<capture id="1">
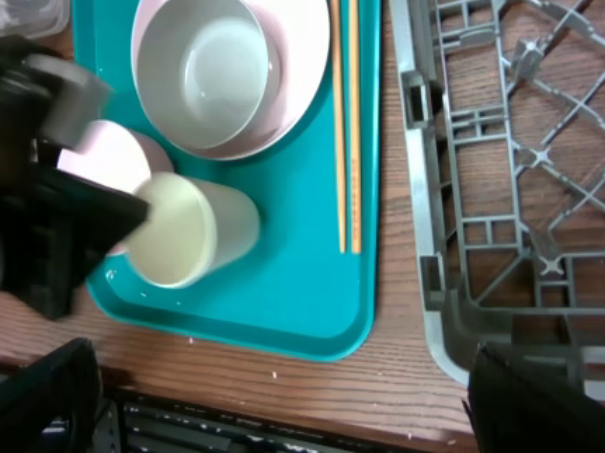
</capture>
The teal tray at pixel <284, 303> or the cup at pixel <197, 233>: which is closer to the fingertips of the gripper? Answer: the cup
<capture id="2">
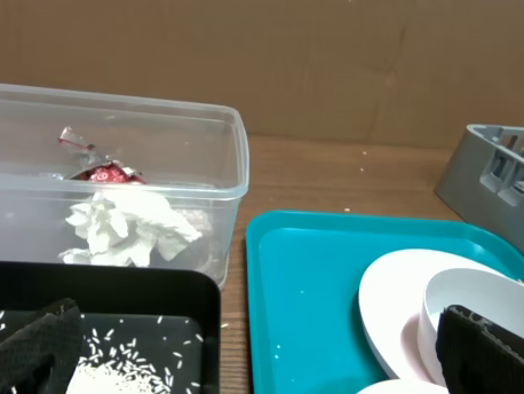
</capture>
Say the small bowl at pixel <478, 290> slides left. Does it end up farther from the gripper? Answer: no
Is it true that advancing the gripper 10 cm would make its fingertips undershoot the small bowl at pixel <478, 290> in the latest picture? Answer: yes
